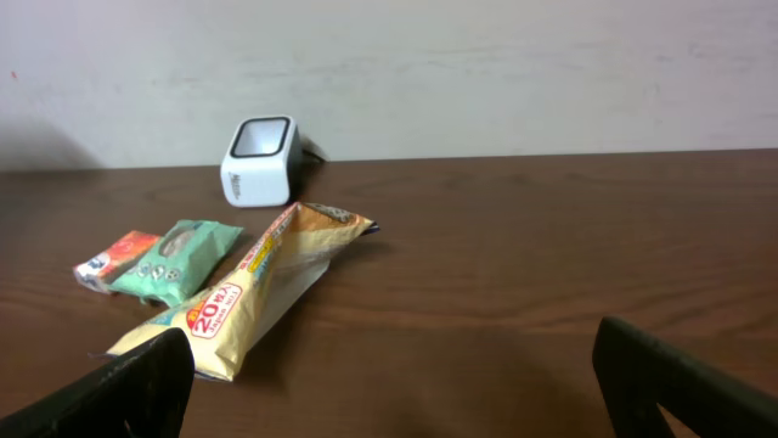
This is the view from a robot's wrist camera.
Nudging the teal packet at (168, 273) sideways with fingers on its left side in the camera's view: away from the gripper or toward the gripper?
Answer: toward the gripper
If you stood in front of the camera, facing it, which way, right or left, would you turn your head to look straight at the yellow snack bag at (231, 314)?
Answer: right
